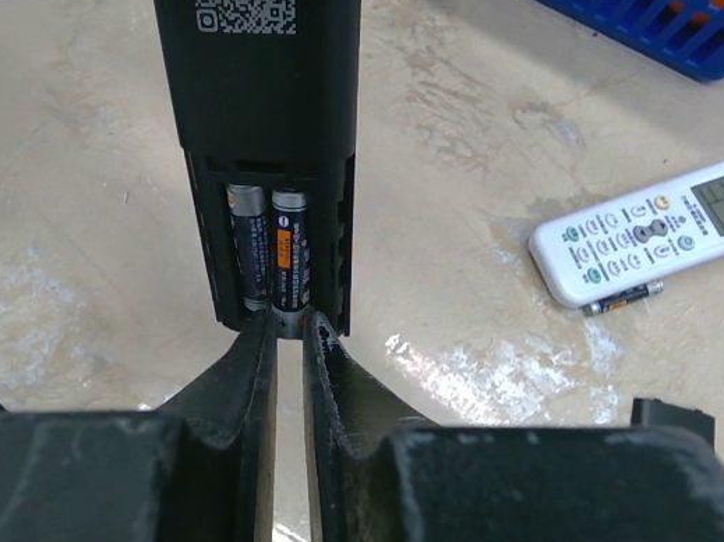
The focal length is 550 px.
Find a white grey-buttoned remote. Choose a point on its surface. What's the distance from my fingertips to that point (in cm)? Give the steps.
Where the fingertips would meet: at (290, 322), depth: about 14.9 cm
White grey-buttoned remote: at (639, 237), depth: about 29.3 cm
Forward = object depth - fingertip depth = 29.3 - 14.9 = 14.4 cm
Right of the fingertips: about 18.7 cm
Down from the fingertips: about -2.8 cm
Total distance = sqrt(forward^2 + right^2 + down^2) = sqrt(14.4^2 + 18.7^2 + (-2.8)^2) = 23.8 cm
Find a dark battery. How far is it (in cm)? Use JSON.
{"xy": [289, 205], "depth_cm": 11.8}
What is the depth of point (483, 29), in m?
0.367
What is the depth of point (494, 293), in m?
0.315
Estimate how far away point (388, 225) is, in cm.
33.4
